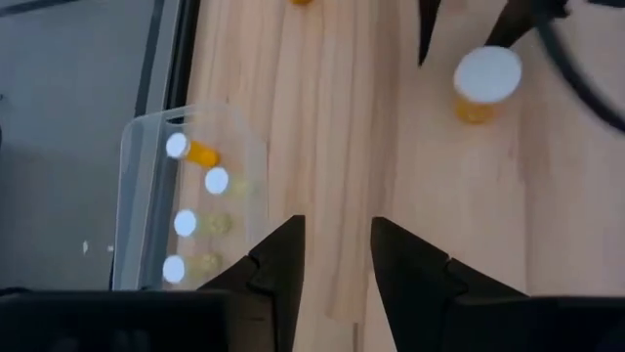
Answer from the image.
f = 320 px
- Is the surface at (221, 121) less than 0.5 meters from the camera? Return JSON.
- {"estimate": true}
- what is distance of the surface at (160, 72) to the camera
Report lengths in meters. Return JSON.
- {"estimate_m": 0.406}
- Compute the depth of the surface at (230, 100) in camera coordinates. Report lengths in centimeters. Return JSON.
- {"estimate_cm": 38.9}
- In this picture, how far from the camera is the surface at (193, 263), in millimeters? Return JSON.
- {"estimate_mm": 320}
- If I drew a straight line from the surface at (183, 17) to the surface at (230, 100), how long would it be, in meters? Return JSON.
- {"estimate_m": 0.133}
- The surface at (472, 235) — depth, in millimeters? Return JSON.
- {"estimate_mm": 285}
